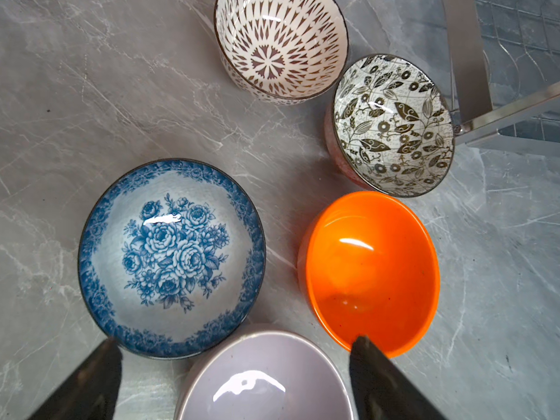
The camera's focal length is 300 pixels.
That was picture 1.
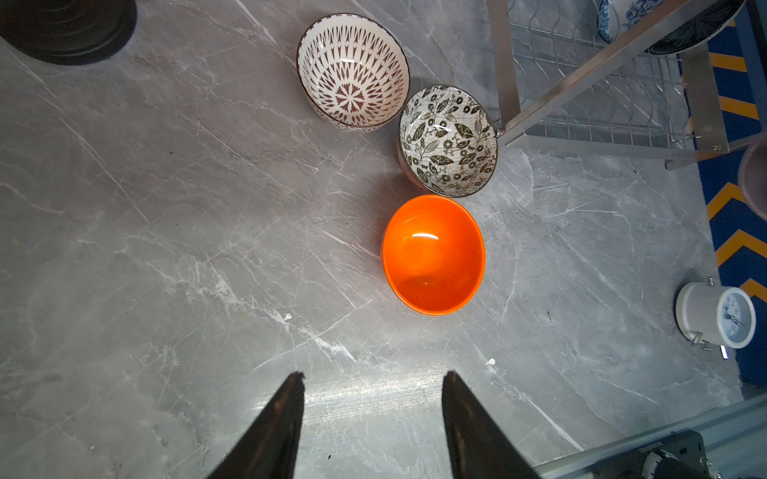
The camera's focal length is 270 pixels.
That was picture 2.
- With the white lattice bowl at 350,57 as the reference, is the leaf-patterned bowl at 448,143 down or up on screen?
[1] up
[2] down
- 2
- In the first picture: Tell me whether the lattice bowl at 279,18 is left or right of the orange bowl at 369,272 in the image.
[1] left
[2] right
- 1
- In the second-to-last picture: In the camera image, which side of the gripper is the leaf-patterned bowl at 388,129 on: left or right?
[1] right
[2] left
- 1
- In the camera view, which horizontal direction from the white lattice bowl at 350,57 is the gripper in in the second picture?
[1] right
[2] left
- 1
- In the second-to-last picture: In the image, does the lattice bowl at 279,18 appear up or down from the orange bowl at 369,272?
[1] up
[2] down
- 1
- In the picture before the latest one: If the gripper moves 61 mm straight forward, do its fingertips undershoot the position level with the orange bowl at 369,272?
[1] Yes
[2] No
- 1
